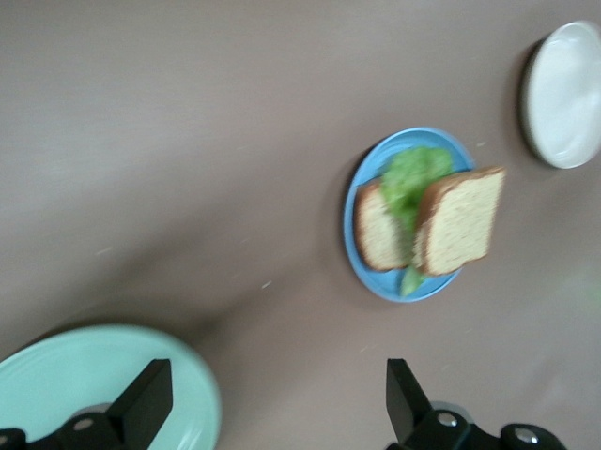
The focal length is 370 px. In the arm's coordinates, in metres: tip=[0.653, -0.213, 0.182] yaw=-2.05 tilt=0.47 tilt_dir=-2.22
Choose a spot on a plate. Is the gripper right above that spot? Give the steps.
Plate: at (382, 283)
Going straight down, the gripper lands at: (198, 269)
Offset right in the image ≈ 0.206 m
Offset up in the image ≈ -0.047 m
Image right, in the arm's axes = (cos(yaw), sin(yaw)) = (cos(-2.05), sin(-2.05)) = (-0.461, -0.887)
Image up, in the arm's axes = (-sin(yaw), cos(yaw)) = (0.887, -0.461)
Move = offset right · image right + offset up · image up = 0.206 · (-0.461, -0.887) + (-0.047) · (0.887, -0.461) = (-0.137, -0.161) m
Target = tip + move = (0.653, -0.213) + (-0.137, -0.161) = (0.516, -0.374) m
Distance to move = √((-0.137)² + (-0.161)²) = 0.211 m
Lined up (within 0.02 m)? 0.211 ≥ 0.02, so no
